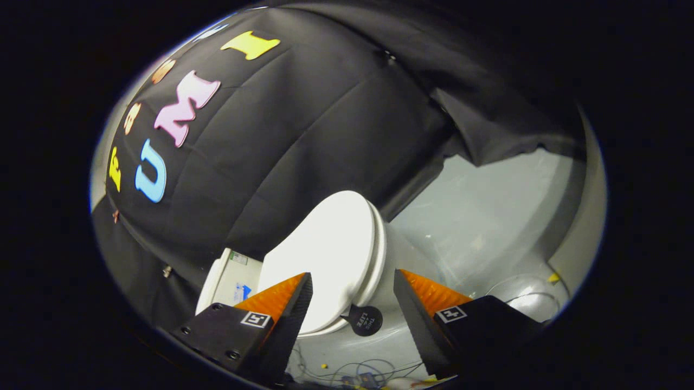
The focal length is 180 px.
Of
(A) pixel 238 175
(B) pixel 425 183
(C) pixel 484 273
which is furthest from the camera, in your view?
(B) pixel 425 183

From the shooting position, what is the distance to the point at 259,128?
551 mm

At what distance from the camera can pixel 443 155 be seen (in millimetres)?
736

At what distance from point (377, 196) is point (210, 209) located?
79.1 cm

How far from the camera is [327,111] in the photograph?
1.930 feet

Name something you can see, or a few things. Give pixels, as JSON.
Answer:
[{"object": "white toilet lid", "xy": [331, 249]}]

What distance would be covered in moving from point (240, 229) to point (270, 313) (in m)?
0.798

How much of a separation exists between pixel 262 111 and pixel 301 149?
24.2 cm

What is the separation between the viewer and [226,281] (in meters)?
0.347

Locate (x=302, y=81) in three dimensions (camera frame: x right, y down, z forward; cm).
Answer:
(-18.5, -52.4, 50.2)

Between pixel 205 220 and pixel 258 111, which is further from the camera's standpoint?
pixel 205 220

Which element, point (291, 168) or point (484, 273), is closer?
point (484, 273)

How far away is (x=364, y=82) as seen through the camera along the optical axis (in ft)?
1.817

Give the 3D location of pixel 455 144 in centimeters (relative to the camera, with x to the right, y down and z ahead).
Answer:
(49.6, -31.8, 70.5)

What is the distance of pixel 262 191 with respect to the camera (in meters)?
0.666

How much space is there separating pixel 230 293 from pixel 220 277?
6.0 cm

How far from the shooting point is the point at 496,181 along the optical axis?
1.393 ft

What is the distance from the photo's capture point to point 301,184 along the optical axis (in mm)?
697
